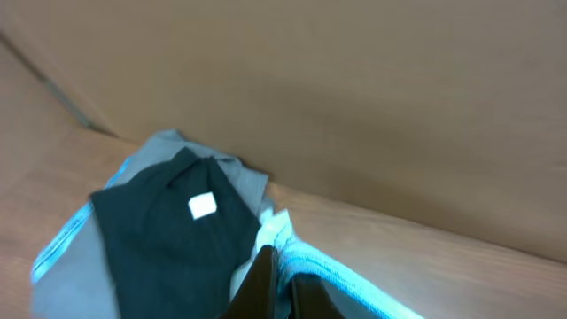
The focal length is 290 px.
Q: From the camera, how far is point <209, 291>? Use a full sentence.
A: Measured from the camera, point <209, 291> is 37.9 centimeters away.
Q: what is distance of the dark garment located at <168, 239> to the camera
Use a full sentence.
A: The dark garment located at <168, 239> appears at a camera distance of 40.1 centimeters.
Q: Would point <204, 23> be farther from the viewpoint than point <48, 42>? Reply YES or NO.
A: NO
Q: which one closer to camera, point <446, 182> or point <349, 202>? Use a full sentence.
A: Weighing point <446, 182> against point <349, 202> for camera distance, the nearer is point <446, 182>.
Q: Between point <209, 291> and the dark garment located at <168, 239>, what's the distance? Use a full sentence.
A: The real-world distance between point <209, 291> and the dark garment located at <168, 239> is approximately 9.2 centimeters.
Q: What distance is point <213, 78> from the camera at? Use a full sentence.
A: From the viewpoint of this photo, point <213, 78> is 38.2 centimeters away.
